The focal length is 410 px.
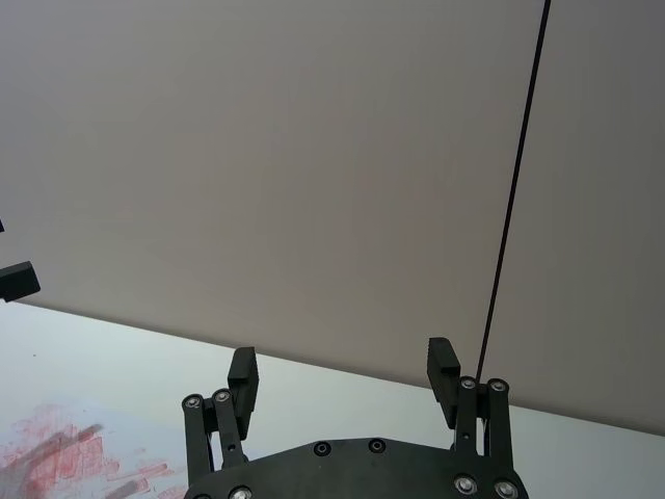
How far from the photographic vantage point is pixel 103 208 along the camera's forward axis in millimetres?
493

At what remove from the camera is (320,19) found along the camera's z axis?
0.352 meters

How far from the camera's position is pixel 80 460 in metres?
0.355

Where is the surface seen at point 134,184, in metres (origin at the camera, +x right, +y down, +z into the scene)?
(-0.227, -0.075, 0.468)

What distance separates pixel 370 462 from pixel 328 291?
1.118 feet

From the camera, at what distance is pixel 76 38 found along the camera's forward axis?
427mm

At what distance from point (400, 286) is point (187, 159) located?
261 millimetres

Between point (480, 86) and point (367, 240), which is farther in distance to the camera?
point (367, 240)

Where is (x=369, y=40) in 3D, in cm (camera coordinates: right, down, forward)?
(3.2, -17.8, 34.6)

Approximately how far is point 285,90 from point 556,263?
291mm

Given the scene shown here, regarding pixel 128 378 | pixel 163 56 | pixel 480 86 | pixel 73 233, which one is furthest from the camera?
pixel 73 233

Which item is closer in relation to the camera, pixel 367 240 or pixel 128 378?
pixel 367 240

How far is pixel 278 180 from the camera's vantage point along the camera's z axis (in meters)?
0.413

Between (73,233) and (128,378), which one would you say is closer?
(128,378)

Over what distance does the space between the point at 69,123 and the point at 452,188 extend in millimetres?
431

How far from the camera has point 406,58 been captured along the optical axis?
0.342 meters

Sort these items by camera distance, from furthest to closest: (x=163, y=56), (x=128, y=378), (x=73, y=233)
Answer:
(x=73, y=233) → (x=128, y=378) → (x=163, y=56)

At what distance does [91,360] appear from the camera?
0.467 m

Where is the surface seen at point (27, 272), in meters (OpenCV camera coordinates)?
(-0.181, 0.014, 0.242)

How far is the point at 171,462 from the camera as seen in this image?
357 mm

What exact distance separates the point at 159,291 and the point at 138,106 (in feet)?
0.718

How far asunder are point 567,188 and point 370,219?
17.1 centimetres

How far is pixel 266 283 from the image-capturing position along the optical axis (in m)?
0.458
